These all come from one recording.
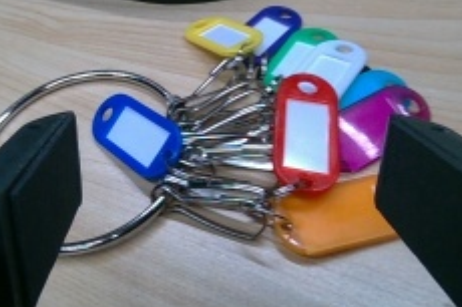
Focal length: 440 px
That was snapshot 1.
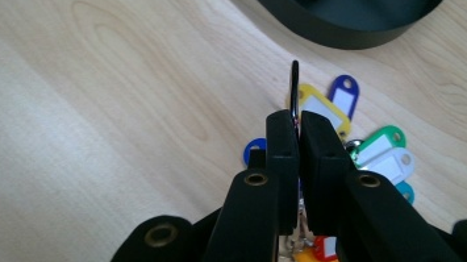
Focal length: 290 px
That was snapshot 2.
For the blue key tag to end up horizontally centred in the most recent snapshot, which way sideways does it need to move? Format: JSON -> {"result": "left"}
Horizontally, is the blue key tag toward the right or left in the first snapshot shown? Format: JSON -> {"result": "left"}
